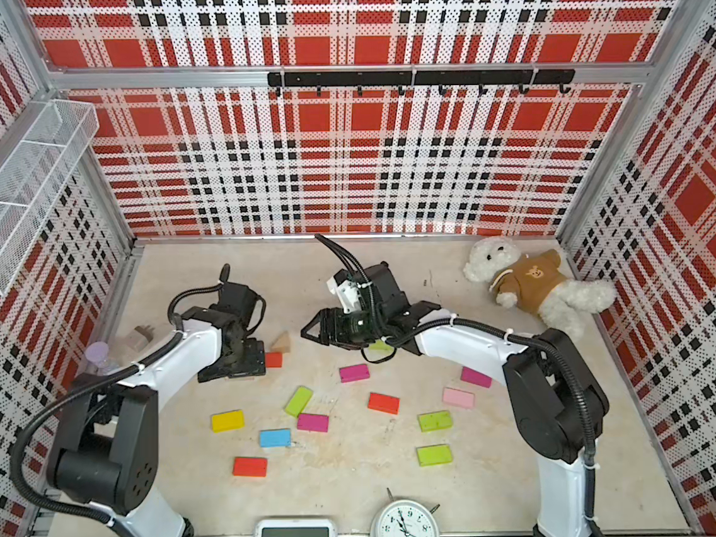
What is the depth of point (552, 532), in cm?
63.8
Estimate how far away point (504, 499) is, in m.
0.84
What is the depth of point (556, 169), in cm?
111.5
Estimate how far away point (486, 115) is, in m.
1.01
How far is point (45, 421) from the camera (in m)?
0.43
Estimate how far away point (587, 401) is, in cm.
53.9
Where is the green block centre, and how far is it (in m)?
(300, 398), 0.941 m
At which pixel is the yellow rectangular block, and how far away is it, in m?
(229, 420), 0.911 m
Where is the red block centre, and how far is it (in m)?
(375, 401), 0.939 m
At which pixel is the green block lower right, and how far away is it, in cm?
(437, 420), 90.3 cm
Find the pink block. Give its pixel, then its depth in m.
(459, 398), 0.946 m
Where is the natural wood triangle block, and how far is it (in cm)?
(283, 342), 101.2 cm
